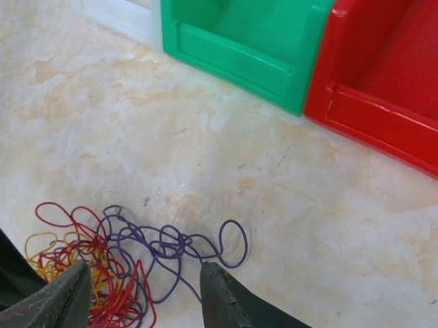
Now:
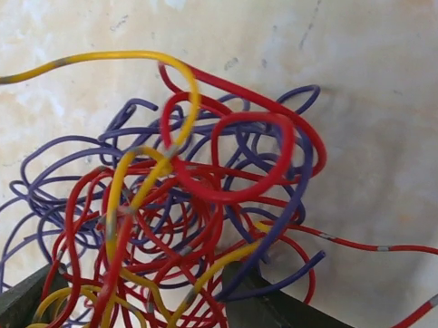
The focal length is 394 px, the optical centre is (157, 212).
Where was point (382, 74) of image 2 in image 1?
[313, 185]
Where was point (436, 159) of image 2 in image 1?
[333, 226]
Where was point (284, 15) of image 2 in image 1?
[272, 149]
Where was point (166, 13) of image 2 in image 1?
[209, 133]
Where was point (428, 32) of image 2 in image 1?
[333, 170]
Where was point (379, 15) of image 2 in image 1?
[314, 159]
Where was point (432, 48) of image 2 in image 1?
[334, 177]
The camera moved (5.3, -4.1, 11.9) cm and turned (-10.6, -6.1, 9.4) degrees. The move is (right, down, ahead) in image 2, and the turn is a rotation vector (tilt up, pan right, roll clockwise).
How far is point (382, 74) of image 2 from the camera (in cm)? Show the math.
In image 1: (313, 185)
Lens distortion: small
Corrected for the turn = (313, 185) rotated by (10.6, 6.1, -9.4) degrees = (357, 75)
Parallax in x = 357 - 382 = -25 px
Pixels from centre = 357 - 157 = 200 px
Depth = (focal length · move right - pixels from centre · move ahead) / parallax = (394 · 5.3 - 200 · 11.9) / (-25) = (2088.2 - 2380) / (-25) = -291.8 / (-25) = 11.7 cm
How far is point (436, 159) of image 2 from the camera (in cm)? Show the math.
In image 1: (333, 226)
Lens distortion: too large to triangulate
Depth by eye ≈ 11.4 cm
